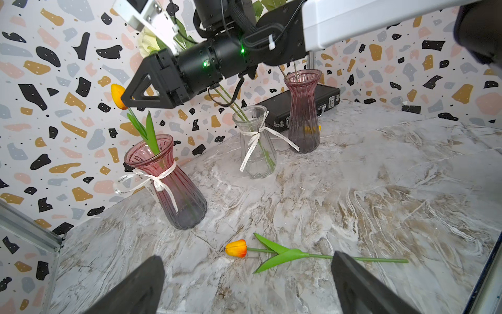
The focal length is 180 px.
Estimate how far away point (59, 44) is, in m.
0.403
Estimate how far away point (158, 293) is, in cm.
8.9
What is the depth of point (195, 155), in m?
0.717
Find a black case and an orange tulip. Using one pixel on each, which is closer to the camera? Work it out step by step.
Black case: at (278, 104), depth ≈ 71.1 cm
Orange tulip: at (236, 249), depth ≈ 35.2 cm
Comparison: 35.2 < 71.1
Closer to the camera: orange tulip
